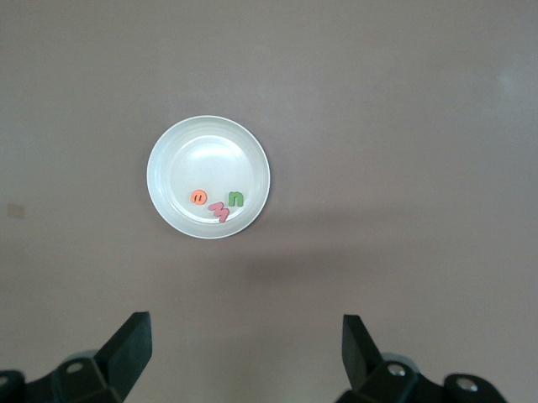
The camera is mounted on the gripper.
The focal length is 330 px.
how far ahead along the gripper direction is the plate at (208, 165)
Answer in a sentence. -> Along the tool axis, the plate sits beyond the tool tip by 38.6 cm.
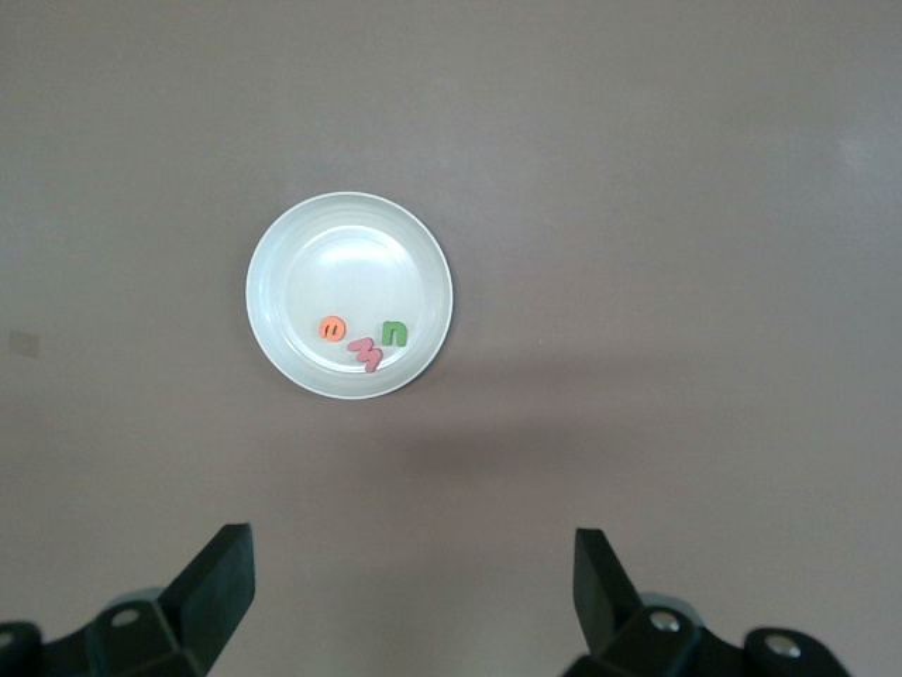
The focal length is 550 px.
how far ahead along the gripper direction is the plate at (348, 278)
Answer in a sentence. -> Along the tool axis, the plate sits beyond the tool tip by 38.6 cm.
